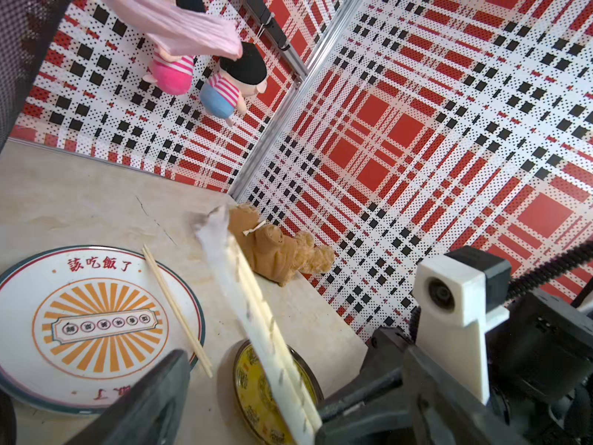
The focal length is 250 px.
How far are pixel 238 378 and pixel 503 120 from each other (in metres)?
0.763

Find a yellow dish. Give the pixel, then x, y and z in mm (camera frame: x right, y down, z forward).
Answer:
(254, 400), at (-53, 210, 316)

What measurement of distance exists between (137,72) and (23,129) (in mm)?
226

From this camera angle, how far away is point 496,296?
5.60 inches

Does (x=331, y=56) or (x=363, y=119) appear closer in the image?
(x=363, y=119)

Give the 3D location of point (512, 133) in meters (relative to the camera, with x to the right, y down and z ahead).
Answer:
(0.513, -0.199, 0.596)

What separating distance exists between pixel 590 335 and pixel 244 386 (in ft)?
1.060

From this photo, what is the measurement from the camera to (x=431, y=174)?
2.190 ft

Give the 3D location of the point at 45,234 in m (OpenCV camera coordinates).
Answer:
(-0.319, 0.014, 0.315)

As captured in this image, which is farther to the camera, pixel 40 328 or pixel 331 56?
pixel 331 56

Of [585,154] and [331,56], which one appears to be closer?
[585,154]

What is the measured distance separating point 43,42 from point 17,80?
0.032m

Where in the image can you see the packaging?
[262,320]

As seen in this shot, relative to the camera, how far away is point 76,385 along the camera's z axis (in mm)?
215

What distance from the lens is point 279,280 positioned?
569 millimetres

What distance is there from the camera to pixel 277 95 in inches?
31.83

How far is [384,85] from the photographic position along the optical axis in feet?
2.402

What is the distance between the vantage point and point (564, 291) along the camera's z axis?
0.543 metres

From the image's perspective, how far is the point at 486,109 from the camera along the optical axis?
0.621 meters
